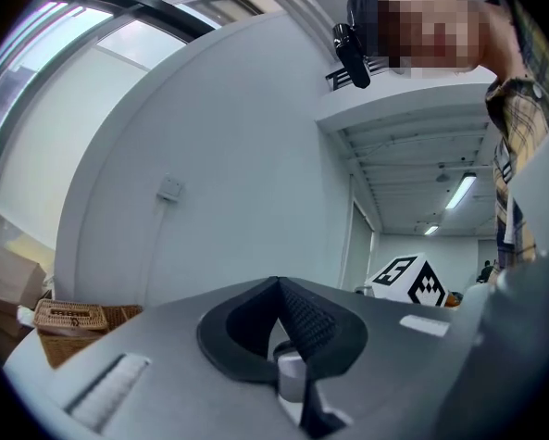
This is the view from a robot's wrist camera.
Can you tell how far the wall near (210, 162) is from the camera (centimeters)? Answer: About 57.3 cm.
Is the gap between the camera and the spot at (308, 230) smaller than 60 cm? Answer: No.
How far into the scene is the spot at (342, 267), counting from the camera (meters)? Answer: It's 1.752 m away.
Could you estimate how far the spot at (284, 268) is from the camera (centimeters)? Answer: Maybe 94.6 cm.
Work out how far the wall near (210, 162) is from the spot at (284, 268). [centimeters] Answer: About 79.0 cm apart.
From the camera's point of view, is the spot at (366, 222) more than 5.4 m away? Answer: No.
